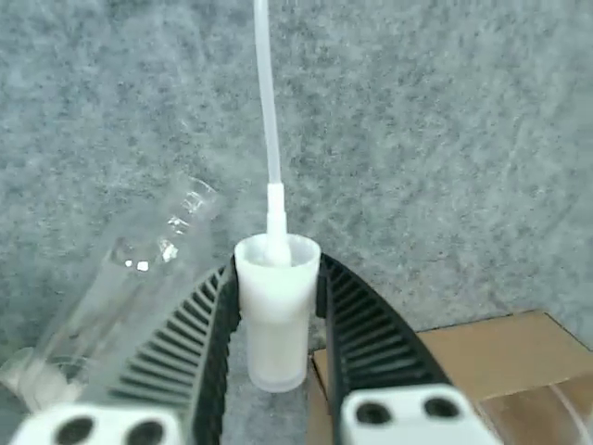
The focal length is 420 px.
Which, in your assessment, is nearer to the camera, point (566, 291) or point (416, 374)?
point (416, 374)

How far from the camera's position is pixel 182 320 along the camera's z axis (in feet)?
0.345

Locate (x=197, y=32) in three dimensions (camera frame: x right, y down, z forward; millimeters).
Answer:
(-36, -71, 155)

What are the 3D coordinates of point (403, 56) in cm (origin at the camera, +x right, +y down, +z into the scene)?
(4.6, -7.2, 17.8)

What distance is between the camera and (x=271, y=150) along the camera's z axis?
0.178 meters

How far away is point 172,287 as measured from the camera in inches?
7.56

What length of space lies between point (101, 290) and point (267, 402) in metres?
0.112

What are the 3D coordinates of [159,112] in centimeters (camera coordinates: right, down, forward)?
(-5.2, -4.3, 16.2)

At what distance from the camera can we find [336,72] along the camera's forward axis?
17.4cm

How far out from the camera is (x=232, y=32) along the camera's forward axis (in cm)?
15.8

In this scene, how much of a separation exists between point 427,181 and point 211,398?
0.155 m

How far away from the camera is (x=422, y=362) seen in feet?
0.294

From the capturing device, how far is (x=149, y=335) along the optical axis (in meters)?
0.098

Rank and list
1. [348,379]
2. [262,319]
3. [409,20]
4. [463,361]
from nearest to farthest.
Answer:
1. [348,379]
2. [262,319]
3. [409,20]
4. [463,361]

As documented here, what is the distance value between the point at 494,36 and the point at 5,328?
249mm

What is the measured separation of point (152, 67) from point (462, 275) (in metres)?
0.188

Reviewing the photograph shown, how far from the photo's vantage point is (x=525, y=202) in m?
0.226

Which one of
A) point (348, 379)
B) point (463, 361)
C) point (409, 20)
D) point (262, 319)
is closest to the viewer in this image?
point (348, 379)

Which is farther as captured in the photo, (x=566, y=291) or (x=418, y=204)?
(x=566, y=291)

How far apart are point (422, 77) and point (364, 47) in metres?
0.031

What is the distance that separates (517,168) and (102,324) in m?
0.217

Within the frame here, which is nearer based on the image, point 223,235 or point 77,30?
point 77,30

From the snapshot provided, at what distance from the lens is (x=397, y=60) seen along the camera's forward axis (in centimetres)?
17.8
